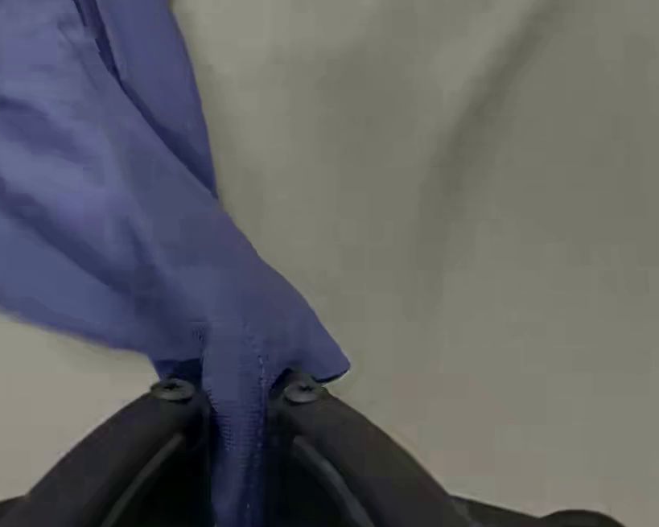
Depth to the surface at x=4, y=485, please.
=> The surface at x=4, y=485 has a depth from the camera of 16.0 centimetres.
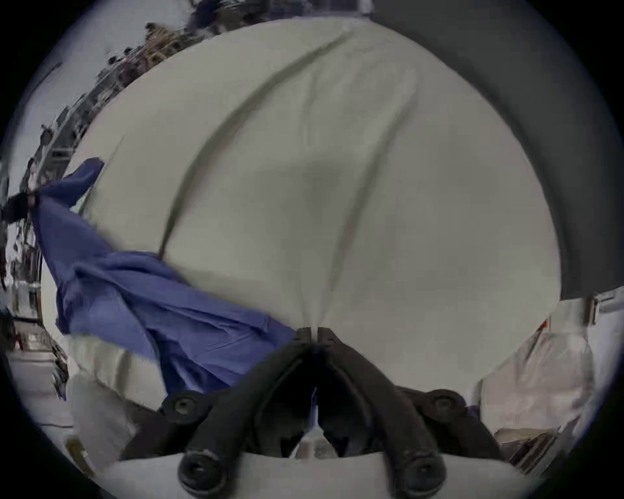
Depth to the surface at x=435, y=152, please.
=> The surface at x=435, y=152 has a depth from the camera of 19.3 centimetres.
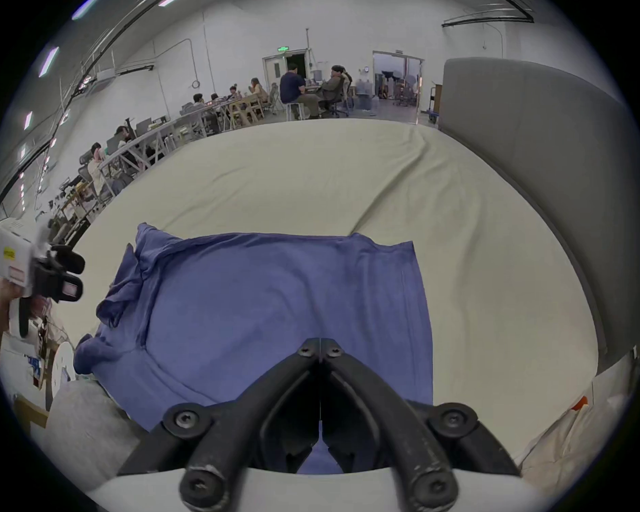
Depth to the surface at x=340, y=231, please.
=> The surface at x=340, y=231 has a depth from the camera of 30.8 centimetres.
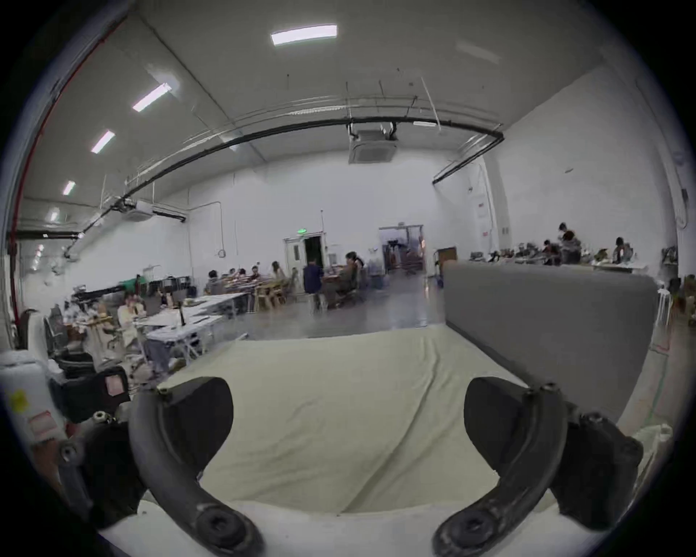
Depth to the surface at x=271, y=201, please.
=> The surface at x=271, y=201 has a depth from the camera of 687.2 centimetres.
